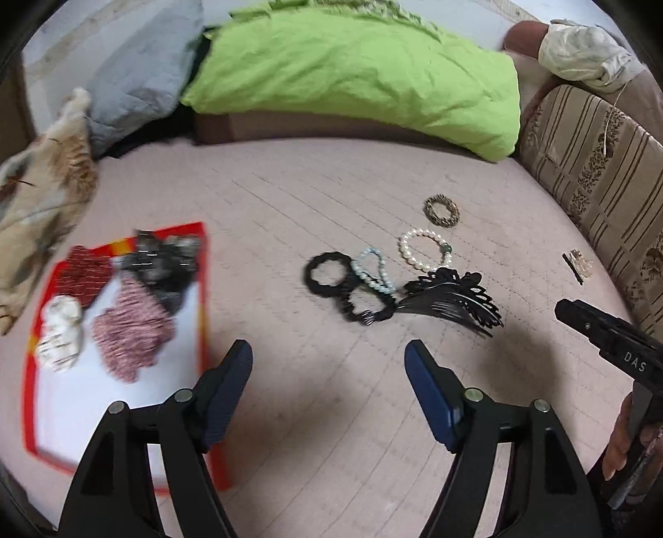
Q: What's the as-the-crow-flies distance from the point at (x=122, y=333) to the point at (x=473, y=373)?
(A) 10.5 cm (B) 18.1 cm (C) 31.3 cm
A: (C) 31.3 cm
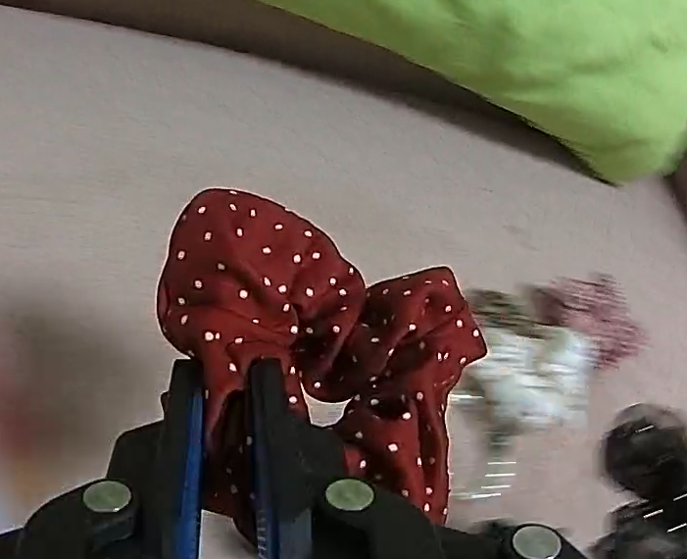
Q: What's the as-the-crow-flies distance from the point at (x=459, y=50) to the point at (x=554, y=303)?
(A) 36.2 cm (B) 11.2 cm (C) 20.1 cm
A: (C) 20.1 cm
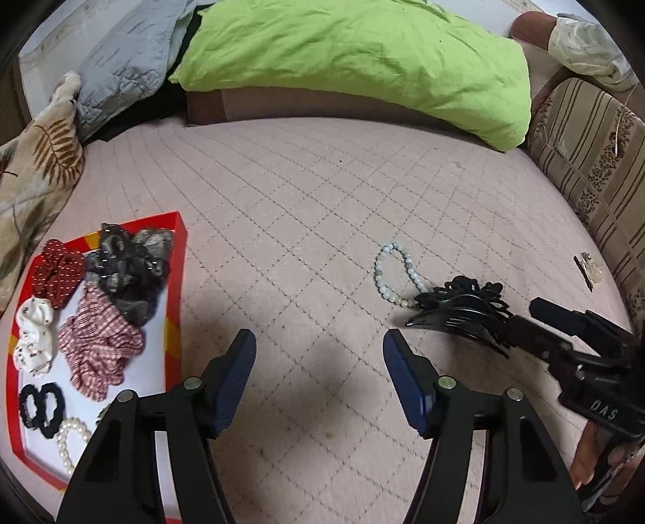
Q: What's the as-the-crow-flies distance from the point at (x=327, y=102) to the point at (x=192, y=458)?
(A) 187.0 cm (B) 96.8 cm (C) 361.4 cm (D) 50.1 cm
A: (D) 50.1 cm
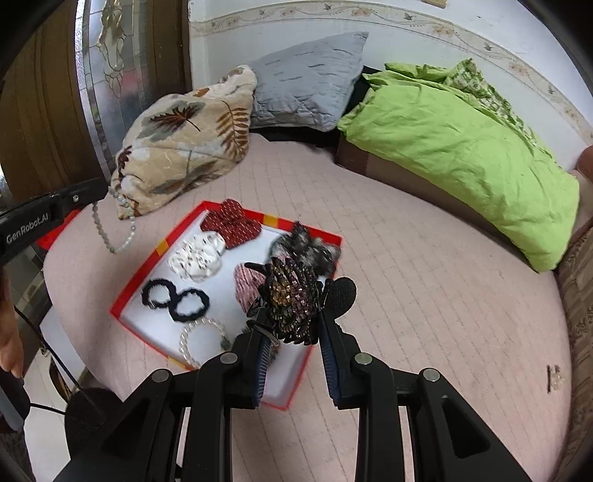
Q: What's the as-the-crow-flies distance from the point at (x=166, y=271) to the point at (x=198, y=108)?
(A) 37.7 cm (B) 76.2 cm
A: (A) 37.7 cm
